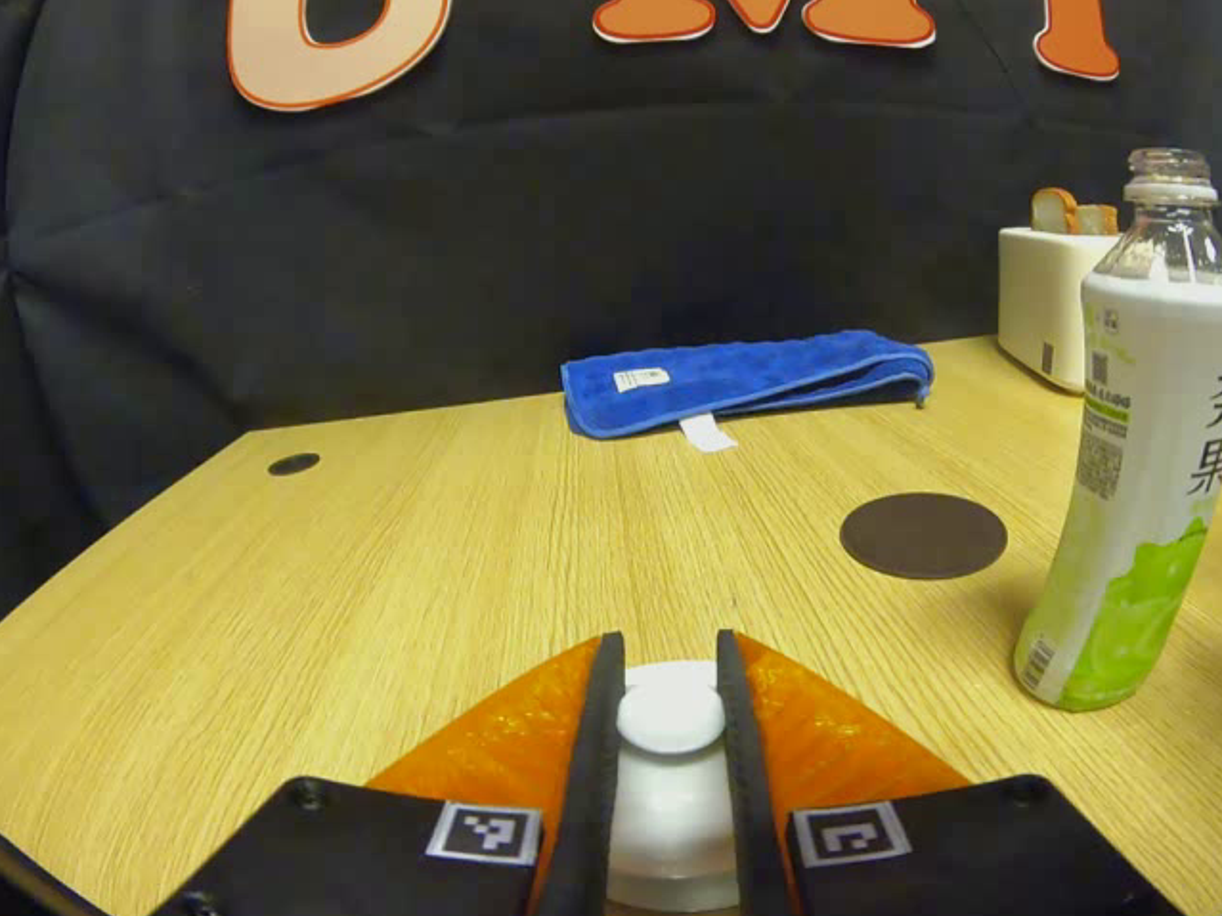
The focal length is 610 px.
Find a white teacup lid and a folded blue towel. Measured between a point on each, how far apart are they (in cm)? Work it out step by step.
White teacup lid: at (672, 819), depth: about 8.4 cm
Folded blue towel: at (750, 379), depth: about 57.3 cm
Gap in the image plane: about 12.8 cm
Depth gap = 57.3 - 8.4 = 48.9 cm
Straight-line distance = sqrt(gap in the image plane^2 + depth gap^2) = sqrt(12.8^2 + 48.9^2) = 50.5 cm
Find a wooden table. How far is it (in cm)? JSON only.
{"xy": [356, 589], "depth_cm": 31.2}
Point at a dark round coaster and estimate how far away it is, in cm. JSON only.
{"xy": [922, 534], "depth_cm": 32.1}
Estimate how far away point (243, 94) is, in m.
0.444
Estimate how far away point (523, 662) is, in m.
0.251
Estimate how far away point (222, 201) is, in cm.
48.6
